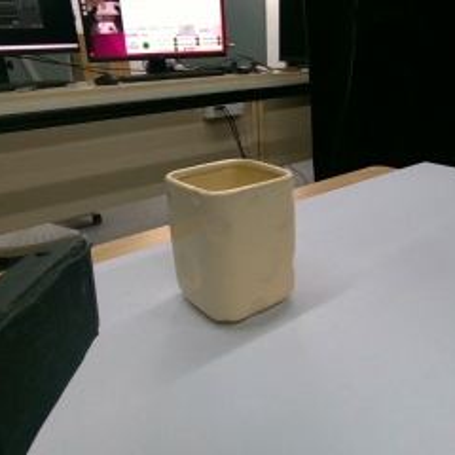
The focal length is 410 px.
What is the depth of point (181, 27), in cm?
177.9
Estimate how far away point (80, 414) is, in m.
0.242
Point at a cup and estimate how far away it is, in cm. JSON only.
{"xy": [232, 236], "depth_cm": 28.3}
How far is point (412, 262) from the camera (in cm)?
39.8
